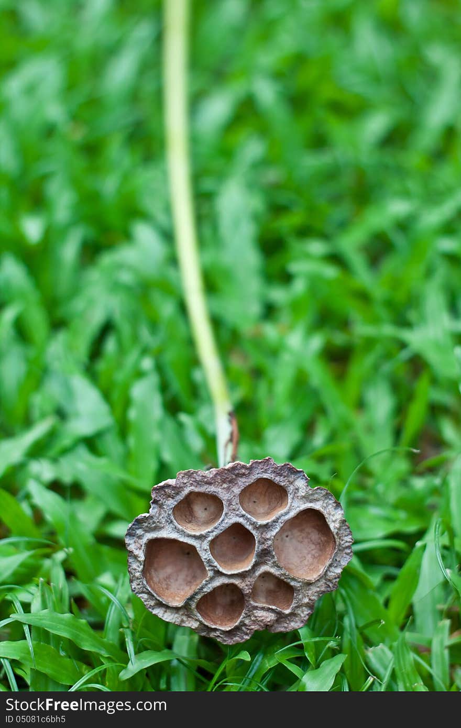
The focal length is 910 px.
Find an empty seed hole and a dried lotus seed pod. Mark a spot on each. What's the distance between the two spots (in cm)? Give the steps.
Empty seed hole: at (173, 569), depth ≈ 29.2 cm
Dried lotus seed pod: at (239, 549), depth ≈ 29.2 cm
Gap across the image ≈ 2.2 cm
Depth gap = 29.2 − 29.2 = 0.0 cm
Total distance = √(gap across the image² + depth gap²) = √(2.2² + 0.0²) = 2.2 cm
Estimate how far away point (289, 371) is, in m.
0.384
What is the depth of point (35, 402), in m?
0.374
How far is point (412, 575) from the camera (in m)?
0.312
